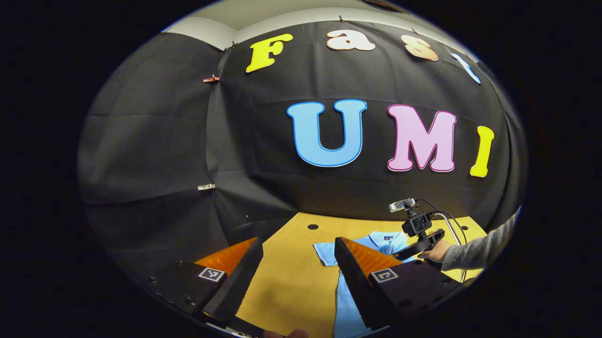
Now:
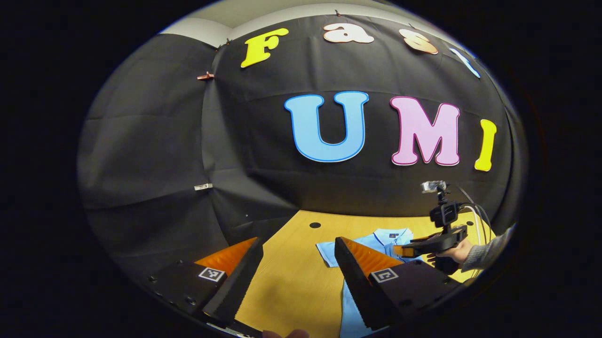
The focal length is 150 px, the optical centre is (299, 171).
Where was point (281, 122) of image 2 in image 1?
[283, 127]
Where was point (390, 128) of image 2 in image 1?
[386, 135]
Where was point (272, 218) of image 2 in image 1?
[272, 219]
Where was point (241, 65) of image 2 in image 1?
[246, 69]
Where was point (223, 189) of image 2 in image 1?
[225, 190]
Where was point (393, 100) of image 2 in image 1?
[390, 108]
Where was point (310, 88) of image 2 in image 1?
[312, 95]
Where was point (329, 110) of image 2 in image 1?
[329, 117]
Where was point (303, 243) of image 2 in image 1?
[301, 243]
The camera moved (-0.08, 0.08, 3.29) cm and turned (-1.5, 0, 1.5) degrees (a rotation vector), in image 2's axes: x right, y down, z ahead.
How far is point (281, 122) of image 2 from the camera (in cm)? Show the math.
Match in image 1: (283, 127)
Lens distortion: too large to triangulate
Depth ≈ 62.2 cm
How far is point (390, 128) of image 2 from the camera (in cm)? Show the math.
Match in image 1: (386, 135)
Lens distortion: too large to triangulate
Depth ≈ 47.8 cm
